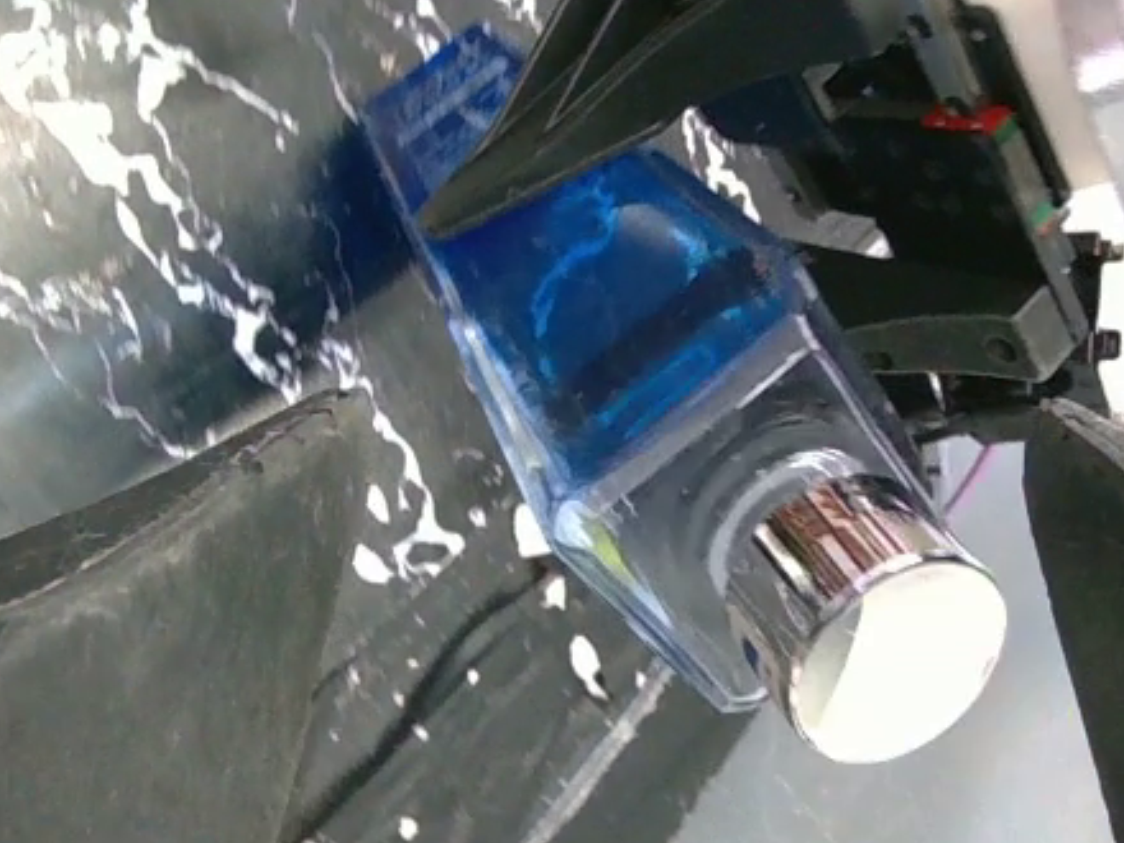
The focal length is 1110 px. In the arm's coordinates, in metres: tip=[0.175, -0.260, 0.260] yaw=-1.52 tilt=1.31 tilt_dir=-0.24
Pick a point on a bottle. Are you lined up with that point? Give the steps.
Bottle: pixel (703, 443)
Where the gripper would land, going straight down: (614, 434)
Offset right in the image ≈ 0.010 m
Offset up in the image ≈ -0.002 m
Image right, in the arm's axes = (cos(yaw), sin(yaw)) = (cos(-1.52), sin(-1.52)) = (0.051, -0.999)
Image up, in the arm's axes = (-sin(yaw), cos(yaw)) = (0.999, 0.051)
Move = offset right * image right + offset up * image up = 0.010 * (0.051, -0.999) + (-0.002) * (0.999, 0.051) = (-0.001, -0.010) m
Target = tip + move = (0.175, -0.260) + (-0.001, -0.010) = (0.174, -0.270) m
Length of the move = sqrt((-0.001)^2 + (-0.010)^2) = 0.010 m
Lined up (within 0.02 m)? 0.010 < 0.02, so yes
